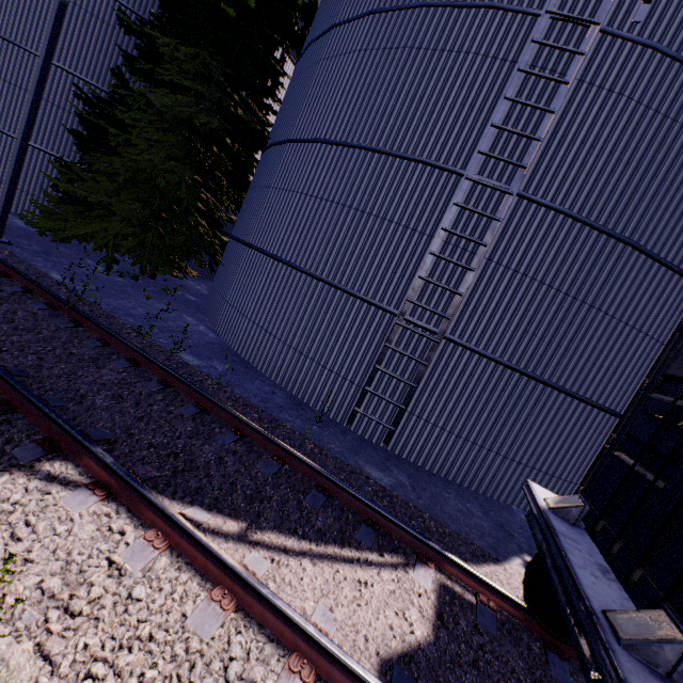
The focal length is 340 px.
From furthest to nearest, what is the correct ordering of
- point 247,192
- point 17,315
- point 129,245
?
point 247,192 > point 129,245 > point 17,315

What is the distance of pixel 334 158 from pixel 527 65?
4.19 meters

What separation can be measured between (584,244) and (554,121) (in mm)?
2408

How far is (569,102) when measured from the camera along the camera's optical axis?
6.41 m

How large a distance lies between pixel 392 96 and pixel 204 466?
26.9ft

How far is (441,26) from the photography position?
714 cm

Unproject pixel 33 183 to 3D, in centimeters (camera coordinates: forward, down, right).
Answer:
(1368, -635, -1233)

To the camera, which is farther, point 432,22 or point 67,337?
point 432,22

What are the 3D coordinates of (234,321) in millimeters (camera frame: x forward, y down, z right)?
(9781, -565, -3072)

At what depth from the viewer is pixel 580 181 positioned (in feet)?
21.3

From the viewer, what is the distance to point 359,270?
7672mm

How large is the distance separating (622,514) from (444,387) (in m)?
4.18

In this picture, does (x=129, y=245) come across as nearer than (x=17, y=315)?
No

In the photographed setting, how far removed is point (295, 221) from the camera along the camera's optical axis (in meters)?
8.75

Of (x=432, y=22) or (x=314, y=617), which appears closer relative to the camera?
(x=314, y=617)

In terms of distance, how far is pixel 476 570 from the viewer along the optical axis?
421 cm

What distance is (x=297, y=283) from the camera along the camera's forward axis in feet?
27.7

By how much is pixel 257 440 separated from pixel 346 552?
2.04 m

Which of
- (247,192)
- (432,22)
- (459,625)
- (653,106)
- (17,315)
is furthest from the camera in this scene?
(247,192)

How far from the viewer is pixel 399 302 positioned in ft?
24.1

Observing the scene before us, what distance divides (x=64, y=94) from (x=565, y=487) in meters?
21.1

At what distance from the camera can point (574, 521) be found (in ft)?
11.6

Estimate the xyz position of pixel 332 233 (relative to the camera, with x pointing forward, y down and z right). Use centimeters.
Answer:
(803, -255, -21)
